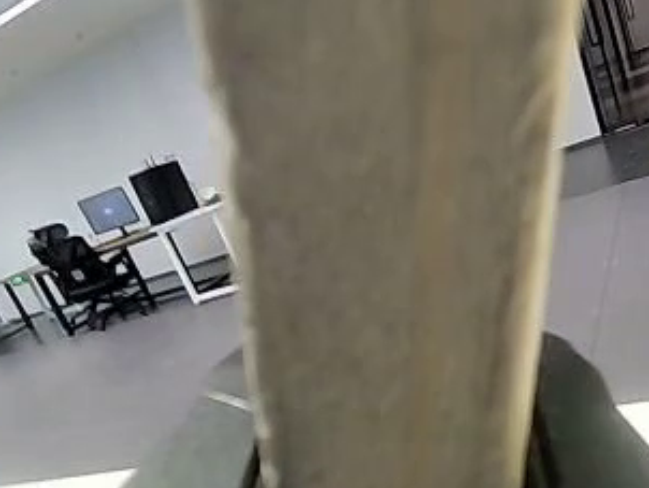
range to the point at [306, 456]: 0.06 m
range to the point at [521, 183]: 0.05 m
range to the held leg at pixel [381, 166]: 0.05 m
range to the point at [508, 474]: 0.05 m
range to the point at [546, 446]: 0.06 m
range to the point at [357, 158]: 0.05 m
